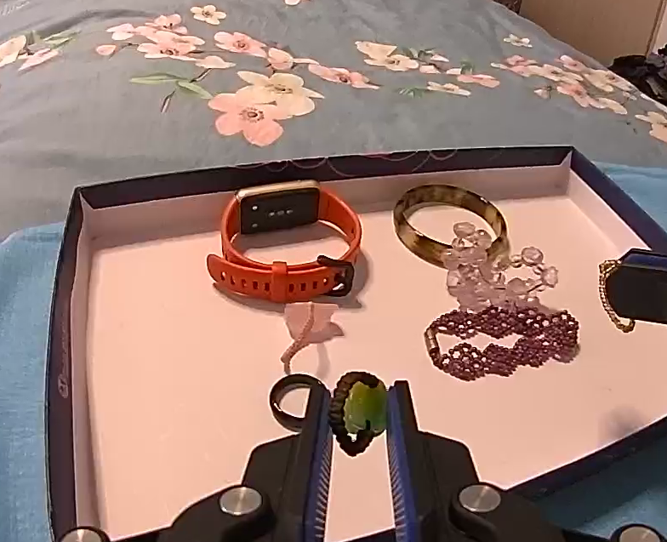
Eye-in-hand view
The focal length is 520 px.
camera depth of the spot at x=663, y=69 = 53.4 inches
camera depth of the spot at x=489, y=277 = 9.1 inches
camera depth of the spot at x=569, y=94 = 28.4 inches
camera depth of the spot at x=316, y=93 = 21.2 inches
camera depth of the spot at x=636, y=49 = 66.5 inches
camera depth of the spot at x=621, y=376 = 8.3 inches
